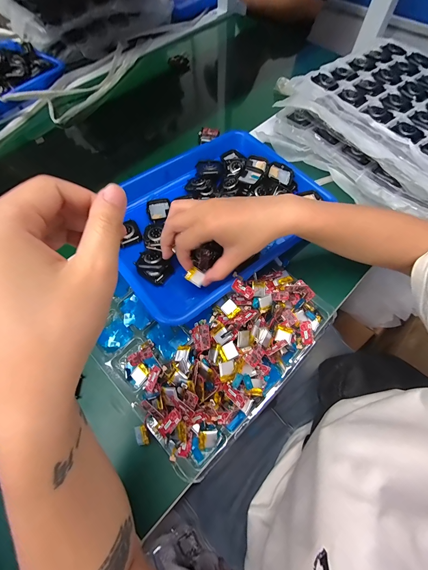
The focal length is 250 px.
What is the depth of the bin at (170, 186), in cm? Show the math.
Edge pixels: (137, 298), (304, 173)
Real size ≈ 31.1 cm
Size in the image = √((304 − 137)² + (298 − 173)²) = 209 px
Distance from the camera = focal length × real size ÷ size in the image = 250 × 31.1 ÷ 209 = 37.2 cm
